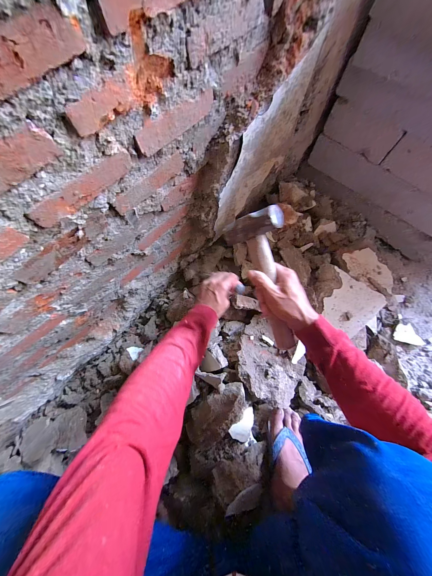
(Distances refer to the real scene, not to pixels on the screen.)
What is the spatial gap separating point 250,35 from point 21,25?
1.033ft

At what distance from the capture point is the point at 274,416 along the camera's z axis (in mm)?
508

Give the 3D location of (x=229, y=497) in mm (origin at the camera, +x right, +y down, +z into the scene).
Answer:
(28, 433, 429)

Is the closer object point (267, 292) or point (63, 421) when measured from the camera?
point (267, 292)

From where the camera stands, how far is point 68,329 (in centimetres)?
47.1

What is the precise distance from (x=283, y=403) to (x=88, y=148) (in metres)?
0.612

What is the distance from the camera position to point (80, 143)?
0.815ft

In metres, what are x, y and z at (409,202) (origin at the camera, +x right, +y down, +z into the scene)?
(0.599, -0.265, 0.643)

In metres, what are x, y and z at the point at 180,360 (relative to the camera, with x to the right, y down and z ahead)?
(-0.061, 0.124, 0.356)

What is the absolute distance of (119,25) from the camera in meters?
0.205

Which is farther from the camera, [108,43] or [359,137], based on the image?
[359,137]

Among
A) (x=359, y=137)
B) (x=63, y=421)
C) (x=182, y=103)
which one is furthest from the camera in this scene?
(x=359, y=137)

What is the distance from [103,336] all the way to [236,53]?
663 mm

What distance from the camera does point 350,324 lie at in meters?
0.580

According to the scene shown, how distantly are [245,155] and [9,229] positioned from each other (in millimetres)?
424

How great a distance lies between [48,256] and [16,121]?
0.172m

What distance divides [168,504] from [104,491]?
0.439 meters

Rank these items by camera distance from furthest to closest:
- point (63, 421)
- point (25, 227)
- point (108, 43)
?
point (63, 421)
point (25, 227)
point (108, 43)

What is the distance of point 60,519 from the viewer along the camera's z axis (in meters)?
0.172

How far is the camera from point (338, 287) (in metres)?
0.596

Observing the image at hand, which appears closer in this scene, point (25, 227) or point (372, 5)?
point (25, 227)

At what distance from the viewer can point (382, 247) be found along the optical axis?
781 mm

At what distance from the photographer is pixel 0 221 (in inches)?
9.53
